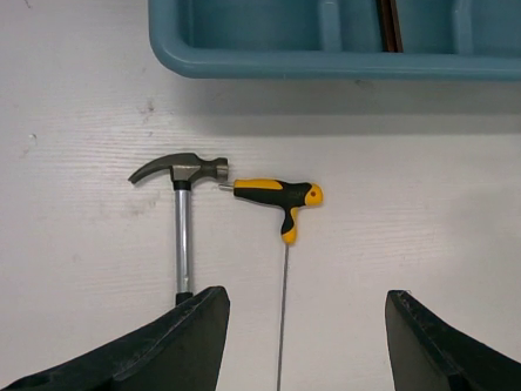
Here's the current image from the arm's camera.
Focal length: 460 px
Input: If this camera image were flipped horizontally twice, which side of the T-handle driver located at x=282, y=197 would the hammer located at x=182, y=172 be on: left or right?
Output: Left.
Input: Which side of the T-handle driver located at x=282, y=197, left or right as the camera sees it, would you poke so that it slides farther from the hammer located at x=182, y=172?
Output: Left.
